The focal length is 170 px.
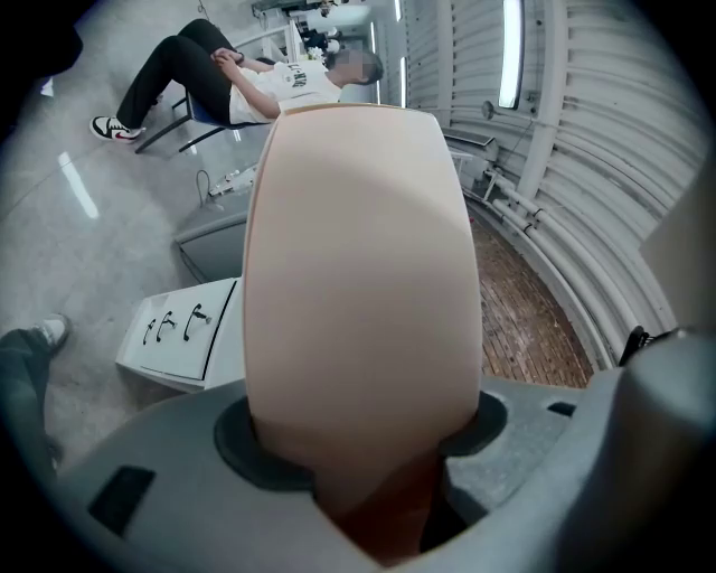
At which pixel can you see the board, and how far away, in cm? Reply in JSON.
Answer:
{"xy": [358, 270], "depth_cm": 5.5}

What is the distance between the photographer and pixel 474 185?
163.9cm

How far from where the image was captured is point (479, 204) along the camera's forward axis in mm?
1811

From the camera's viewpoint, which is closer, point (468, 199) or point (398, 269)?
point (398, 269)

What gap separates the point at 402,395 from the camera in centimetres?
5.2

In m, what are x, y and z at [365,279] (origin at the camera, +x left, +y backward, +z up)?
(-0.002, -0.055, 0.002)

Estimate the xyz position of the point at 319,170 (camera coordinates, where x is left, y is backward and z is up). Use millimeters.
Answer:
(16, -57, 44)

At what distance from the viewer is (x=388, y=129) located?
0.06 metres

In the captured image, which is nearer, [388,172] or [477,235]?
[388,172]

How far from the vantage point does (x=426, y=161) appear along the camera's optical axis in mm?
61

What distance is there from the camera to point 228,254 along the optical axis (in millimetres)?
786

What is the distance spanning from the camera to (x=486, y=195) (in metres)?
1.45

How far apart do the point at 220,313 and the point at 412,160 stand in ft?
1.64

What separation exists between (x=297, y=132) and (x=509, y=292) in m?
1.44

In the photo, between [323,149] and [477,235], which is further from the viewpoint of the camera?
[477,235]

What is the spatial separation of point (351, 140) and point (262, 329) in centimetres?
8.3

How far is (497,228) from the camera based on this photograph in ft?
4.85

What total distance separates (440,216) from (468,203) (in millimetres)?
2465
